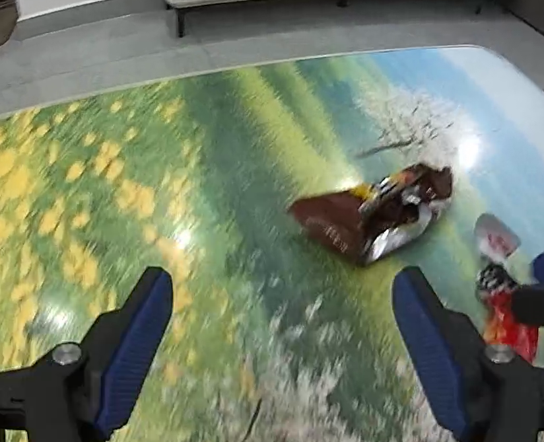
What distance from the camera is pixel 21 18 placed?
126.7cm

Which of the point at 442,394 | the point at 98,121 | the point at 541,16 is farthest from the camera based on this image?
the point at 541,16

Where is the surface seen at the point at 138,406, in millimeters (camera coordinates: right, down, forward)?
(-60, 86, 165)

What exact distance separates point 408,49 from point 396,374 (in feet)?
1.063

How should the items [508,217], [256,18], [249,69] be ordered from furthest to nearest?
[256,18] > [249,69] > [508,217]

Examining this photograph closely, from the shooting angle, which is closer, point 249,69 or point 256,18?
point 249,69

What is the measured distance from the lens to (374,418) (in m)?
0.166

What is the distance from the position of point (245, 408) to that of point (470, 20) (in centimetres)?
203.4

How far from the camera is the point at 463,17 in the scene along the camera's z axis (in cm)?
164.0

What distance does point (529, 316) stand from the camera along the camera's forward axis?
14.9 cm

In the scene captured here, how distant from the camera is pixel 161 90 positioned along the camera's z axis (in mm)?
308

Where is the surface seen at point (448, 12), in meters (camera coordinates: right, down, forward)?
(0.867, -0.995, 1.651)

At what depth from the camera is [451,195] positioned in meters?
0.252

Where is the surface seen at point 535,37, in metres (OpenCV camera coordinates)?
(1.372, -0.900, 1.613)

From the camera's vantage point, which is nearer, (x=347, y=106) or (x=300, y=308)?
(x=300, y=308)

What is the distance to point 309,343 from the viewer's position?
18.9 centimetres

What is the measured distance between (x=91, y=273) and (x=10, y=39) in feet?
5.506

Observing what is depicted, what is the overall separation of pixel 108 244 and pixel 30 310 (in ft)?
0.196

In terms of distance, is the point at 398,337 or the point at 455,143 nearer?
the point at 398,337

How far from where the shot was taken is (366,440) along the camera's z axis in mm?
160

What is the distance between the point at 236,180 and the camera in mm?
252

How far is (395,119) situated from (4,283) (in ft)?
0.969

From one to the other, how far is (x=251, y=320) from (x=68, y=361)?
128 millimetres
